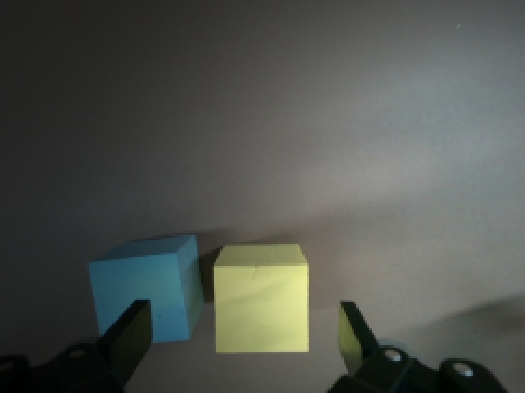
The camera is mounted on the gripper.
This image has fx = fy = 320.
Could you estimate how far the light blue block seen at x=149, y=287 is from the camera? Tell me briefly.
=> The depth is 20.7 centimeters.
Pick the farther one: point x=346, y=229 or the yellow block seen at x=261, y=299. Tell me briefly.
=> That's point x=346, y=229.
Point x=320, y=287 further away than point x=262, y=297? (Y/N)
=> Y
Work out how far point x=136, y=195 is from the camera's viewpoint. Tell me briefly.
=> 26.0 centimeters, roughly.
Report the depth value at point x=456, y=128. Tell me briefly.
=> Point x=456, y=128 sits about 25.6 centimeters away.
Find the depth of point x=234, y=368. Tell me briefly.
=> Maybe 27.5 centimeters.
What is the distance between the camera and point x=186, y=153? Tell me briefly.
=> It's about 25.7 centimeters away.
